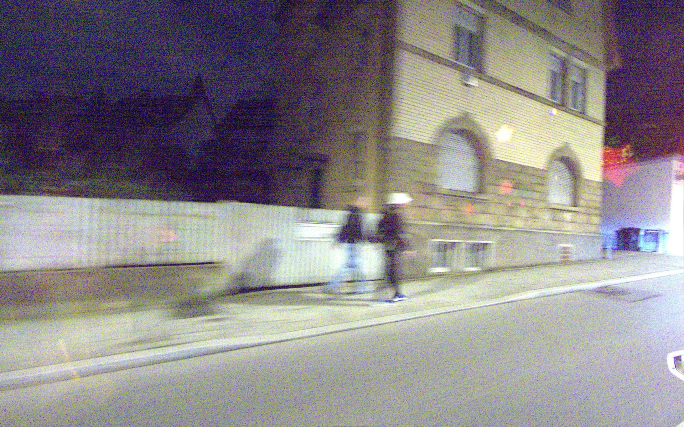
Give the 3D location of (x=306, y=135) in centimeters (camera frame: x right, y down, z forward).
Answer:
(-126, -258, 1174)

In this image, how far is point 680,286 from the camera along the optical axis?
7632 millimetres

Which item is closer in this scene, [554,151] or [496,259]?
[496,259]

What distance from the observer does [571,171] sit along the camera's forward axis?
11.8 m

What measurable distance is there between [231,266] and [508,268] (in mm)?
7018

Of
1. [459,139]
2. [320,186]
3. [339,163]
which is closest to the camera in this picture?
[459,139]

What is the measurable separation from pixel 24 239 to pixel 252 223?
120 inches

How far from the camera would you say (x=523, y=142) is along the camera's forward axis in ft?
33.4

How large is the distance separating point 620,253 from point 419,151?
1060cm

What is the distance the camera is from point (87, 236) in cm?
498

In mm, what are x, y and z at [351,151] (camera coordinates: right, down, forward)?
(176, -1699, 9609)

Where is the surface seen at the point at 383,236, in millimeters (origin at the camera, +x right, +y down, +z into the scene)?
(619, 309, 5542)

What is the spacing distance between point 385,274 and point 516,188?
6388 mm

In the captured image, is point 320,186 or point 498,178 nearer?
point 498,178

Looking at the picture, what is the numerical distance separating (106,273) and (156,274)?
62 cm

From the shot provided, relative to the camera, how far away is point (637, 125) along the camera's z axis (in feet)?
108

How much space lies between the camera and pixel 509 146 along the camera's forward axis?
9.89 m

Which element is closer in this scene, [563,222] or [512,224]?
[512,224]

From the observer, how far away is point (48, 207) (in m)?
4.72

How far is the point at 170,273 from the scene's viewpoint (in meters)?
5.36

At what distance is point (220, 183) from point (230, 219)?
1270cm

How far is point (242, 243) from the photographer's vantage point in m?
6.10

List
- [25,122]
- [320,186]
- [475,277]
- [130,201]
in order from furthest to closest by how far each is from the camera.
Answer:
[25,122] > [320,186] > [475,277] > [130,201]
